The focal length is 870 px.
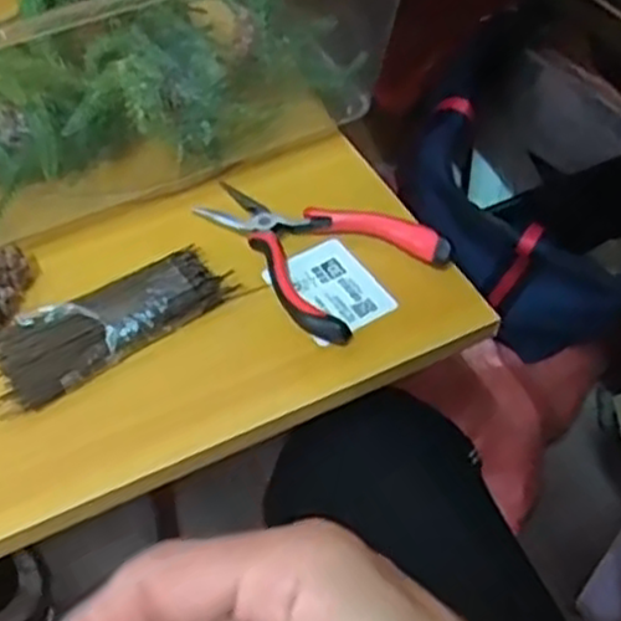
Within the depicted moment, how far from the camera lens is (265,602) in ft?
0.661

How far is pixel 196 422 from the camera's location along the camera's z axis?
1.412 ft

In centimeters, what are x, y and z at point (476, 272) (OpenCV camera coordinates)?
(14.1, -3.2, 74.3)

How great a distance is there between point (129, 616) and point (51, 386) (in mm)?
213

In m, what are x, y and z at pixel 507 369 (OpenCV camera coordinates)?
(0.187, 0.056, 0.830)

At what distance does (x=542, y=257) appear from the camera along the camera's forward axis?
24.55 inches

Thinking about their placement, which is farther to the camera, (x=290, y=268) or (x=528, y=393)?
(x=528, y=393)

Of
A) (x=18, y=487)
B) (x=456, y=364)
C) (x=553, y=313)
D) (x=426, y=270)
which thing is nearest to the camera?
(x=18, y=487)

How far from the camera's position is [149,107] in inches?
18.28

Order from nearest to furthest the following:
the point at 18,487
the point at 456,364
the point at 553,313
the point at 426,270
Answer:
the point at 18,487, the point at 426,270, the point at 553,313, the point at 456,364

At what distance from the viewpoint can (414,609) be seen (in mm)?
197

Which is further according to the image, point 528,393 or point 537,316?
point 528,393

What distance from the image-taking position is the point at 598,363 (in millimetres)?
905

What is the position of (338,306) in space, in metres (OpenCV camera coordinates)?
(0.015, -0.002, 0.454)

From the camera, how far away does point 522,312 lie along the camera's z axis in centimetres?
73.9

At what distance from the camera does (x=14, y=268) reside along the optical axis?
44.5cm

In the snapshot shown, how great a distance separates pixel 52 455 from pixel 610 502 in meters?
0.699

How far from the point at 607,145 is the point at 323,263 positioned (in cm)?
38.2

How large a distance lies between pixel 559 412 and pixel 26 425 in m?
0.598

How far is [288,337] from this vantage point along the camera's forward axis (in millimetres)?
442

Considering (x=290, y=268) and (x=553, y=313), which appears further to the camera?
(x=553, y=313)

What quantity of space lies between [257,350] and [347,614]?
0.255m

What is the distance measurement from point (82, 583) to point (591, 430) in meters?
0.594
